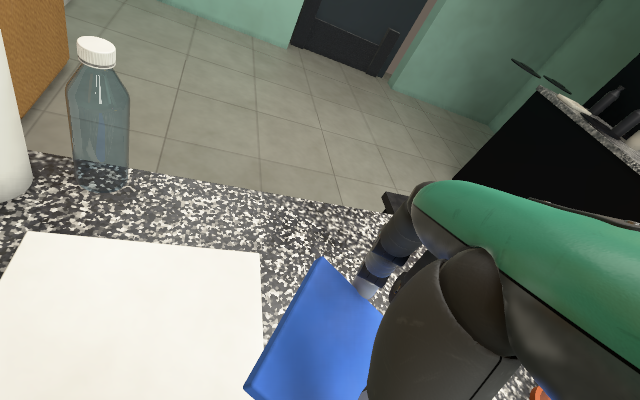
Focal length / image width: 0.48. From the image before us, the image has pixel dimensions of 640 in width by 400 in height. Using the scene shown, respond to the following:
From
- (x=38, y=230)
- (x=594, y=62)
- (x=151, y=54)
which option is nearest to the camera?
(x=38, y=230)

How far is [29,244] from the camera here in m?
0.309

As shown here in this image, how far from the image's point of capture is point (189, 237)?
0.403 metres

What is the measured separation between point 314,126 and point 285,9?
134.5 centimetres

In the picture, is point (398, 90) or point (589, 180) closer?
point (589, 180)

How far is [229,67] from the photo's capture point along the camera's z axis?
7.961 feet

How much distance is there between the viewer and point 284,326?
17.9 cm

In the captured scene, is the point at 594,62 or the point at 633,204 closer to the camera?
the point at 633,204

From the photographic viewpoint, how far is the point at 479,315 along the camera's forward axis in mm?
82

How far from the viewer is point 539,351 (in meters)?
0.068

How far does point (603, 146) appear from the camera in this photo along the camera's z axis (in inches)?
69.86

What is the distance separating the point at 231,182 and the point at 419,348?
5.283 feet

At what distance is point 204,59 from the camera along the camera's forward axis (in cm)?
235.0

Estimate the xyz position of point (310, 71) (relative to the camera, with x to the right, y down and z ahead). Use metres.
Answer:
(-0.092, -1.240, 3.039)

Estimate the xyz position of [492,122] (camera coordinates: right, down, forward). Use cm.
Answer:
(235.3, -105.7, 429.5)

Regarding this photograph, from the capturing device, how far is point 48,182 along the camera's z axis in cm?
37.5

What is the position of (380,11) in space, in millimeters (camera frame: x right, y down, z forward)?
(626, -1951, 3259)

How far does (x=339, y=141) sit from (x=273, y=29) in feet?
4.835

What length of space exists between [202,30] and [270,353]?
10.097 feet

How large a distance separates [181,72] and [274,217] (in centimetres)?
203.3

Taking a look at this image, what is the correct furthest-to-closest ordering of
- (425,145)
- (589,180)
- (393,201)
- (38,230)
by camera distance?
(425,145), (589,180), (393,201), (38,230)

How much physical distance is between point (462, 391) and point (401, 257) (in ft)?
0.376
